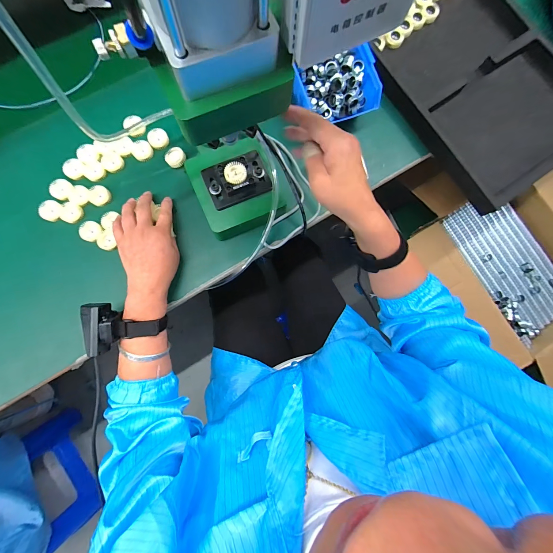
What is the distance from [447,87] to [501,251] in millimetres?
426

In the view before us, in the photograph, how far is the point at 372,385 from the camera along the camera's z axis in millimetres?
296

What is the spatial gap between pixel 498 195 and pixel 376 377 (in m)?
0.389

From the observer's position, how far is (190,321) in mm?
1289

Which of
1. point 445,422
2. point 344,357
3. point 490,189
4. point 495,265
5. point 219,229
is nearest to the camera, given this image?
point 445,422

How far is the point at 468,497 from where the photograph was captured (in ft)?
0.552

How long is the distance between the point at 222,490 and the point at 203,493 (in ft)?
0.097

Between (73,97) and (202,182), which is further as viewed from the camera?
(73,97)

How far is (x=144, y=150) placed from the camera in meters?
0.451

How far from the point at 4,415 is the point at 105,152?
31.97 inches

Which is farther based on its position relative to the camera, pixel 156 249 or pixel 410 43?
pixel 410 43

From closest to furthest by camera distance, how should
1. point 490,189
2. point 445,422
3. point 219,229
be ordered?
point 445,422 → point 219,229 → point 490,189

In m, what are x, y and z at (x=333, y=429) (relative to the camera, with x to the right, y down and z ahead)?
(0.051, 0.136, 0.239)

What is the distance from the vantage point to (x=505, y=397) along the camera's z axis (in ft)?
0.697

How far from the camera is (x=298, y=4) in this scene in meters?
0.161

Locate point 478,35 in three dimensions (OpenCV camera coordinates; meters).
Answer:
(0.374, -0.447, 0.501)

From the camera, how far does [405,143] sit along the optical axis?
0.501 meters

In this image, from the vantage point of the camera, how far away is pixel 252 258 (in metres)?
0.439

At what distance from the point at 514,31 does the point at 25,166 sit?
2.988ft

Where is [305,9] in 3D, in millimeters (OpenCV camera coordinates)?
(17, -159, 160)

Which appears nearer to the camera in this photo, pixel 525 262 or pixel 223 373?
pixel 223 373

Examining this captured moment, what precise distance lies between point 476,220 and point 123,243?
791 millimetres

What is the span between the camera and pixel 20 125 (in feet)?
1.540
